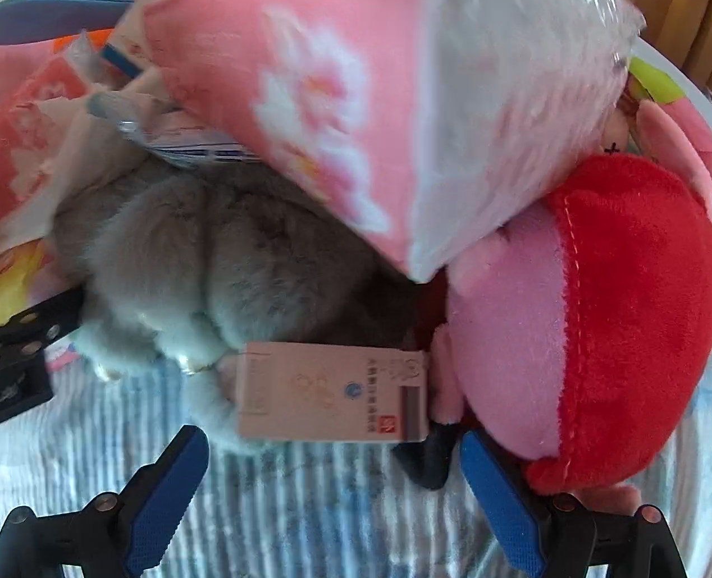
[request] What's the depth of the point at [498, 573] in this frame? A rough figure will do.
[reply] about 94 millimetres
[request] Can you tell how far the point at [275, 500] is from the camera? A rough figure will do.
[reply] about 116 millimetres
[request] Estimate how far from the lens the point at [149, 273] is. A rough figure will do.
[reply] about 98 millimetres
[request] Depth check: which is nearer the camera, the point at [168, 416] or the point at [477, 533]?
[reply] the point at [477, 533]
